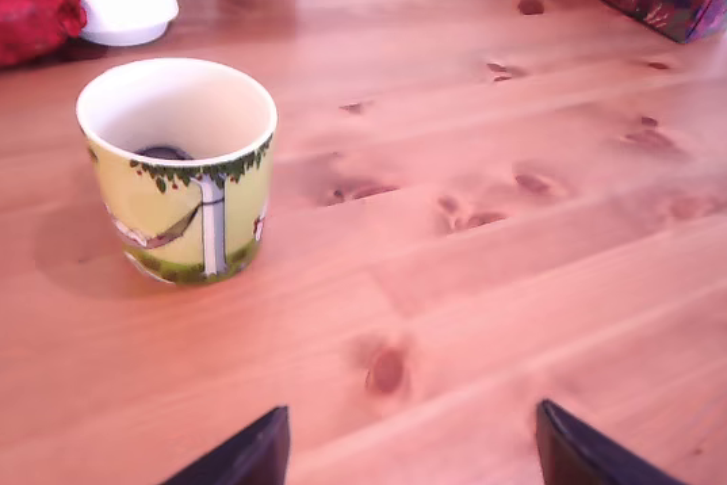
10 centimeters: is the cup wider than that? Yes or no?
no
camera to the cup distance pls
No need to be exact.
approximately 25 centimeters
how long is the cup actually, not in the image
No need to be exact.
approximately 11 centimeters
